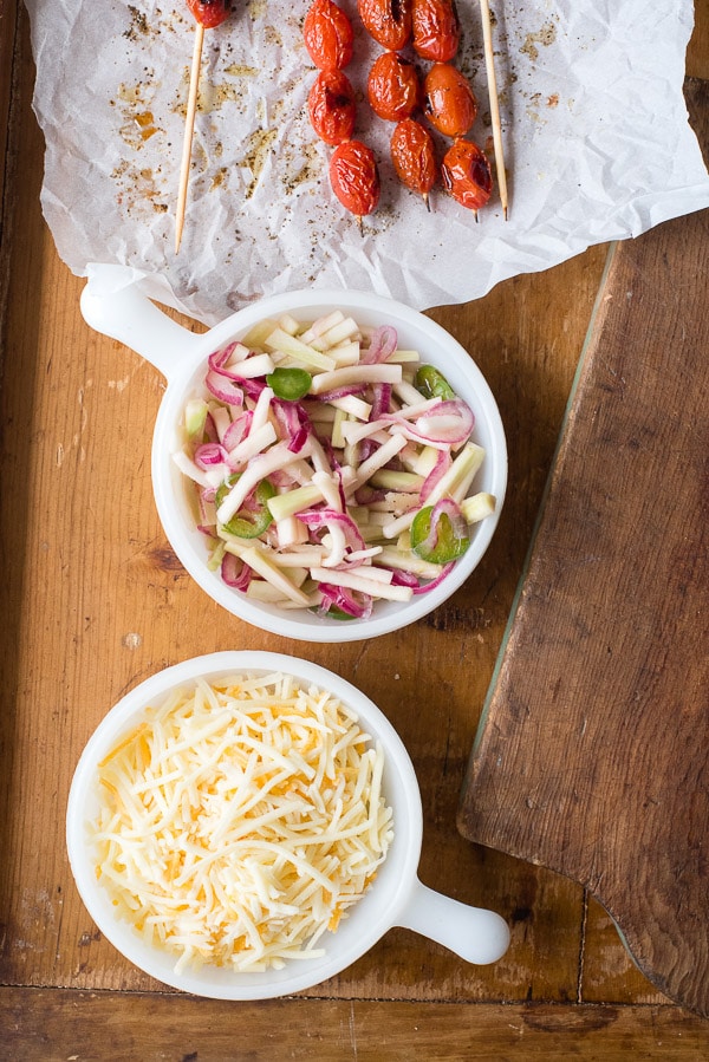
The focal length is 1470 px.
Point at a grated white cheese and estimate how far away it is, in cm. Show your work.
Position in the image: (241, 820)
Edge pixels: (135, 926), (350, 711)
Apparent size = sqrt((350 - 135)**2 + (926 - 711)**2) = 304 px
Real size ~ 10.5 cm
Depth = focal length * real size / apparent size = 1470 * 10.5 / 304 = 50.8 cm
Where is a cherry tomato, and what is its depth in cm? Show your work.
Position in the image: (414, 156)
Edge pixels: (405, 118), (427, 201)
Apparent size = sqrt((427 - 405)**2 + (201 - 118)**2) = 86 px
Real size ~ 3.1 cm
Depth = focal length * real size / apparent size = 1470 * 3.1 / 86 = 53.0 cm
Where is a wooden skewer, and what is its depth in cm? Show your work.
Position in the image: (189, 131)
Edge pixels: (175, 252), (199, 23)
Apparent size = sqrt((199 - 175)**2 + (252 - 23)**2) = 230 px
Real size ~ 8.2 cm
Depth = focal length * real size / apparent size = 1470 * 8.2 / 230 = 52.4 cm
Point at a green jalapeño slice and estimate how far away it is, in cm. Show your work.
Position in the image: (248, 516)
Edge pixels: (239, 473), (251, 538)
Apparent size = sqrt((251 - 239)**2 + (538 - 473)**2) = 66 px
Real size ~ 2.3 cm
Depth = focal length * real size / apparent size = 1470 * 2.3 / 66 = 51.2 cm
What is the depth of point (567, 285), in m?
0.56
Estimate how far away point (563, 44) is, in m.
0.54
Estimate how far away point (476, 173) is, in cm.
53.4
